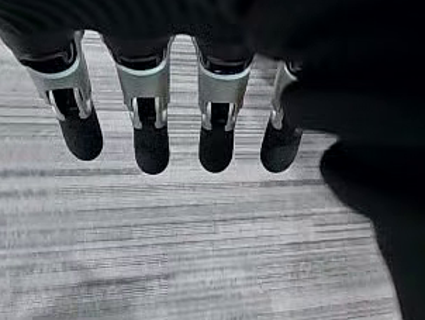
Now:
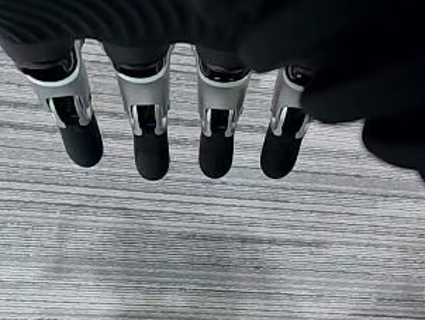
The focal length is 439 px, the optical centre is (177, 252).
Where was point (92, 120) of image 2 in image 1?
on the gripper
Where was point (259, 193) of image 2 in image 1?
[101, 235]
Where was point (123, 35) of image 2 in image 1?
on the gripper
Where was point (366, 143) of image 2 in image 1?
on the gripper
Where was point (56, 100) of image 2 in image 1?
on the gripper
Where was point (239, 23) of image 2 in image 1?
on the gripper
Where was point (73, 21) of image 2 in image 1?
on the gripper
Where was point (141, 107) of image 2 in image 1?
on the gripper
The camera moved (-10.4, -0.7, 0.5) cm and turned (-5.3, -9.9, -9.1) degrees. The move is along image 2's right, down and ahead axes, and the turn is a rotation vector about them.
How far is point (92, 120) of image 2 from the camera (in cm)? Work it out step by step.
Match in image 1: it moves with the camera, so can't triangulate
Estimated depth: about 16.2 cm
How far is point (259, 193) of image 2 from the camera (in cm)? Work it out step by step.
Match in image 1: (101, 235)
Lens distortion: small
Corrected for the turn = (101, 235) rotated by (5.3, 9.9, 9.1) degrees = (184, 189)
Parallax in x = 184 - 259 = -75 px
Pixels from centre = 184 - 177 = 7 px
Depth = (focal length * move right - pixels from centre * move ahead) / parallax = (439 * (-10.4) - 7 * 0.5) / (-75) = (-4565.6 - 3.5) / (-75) = -4569.1 / (-75) = 60.9 cm
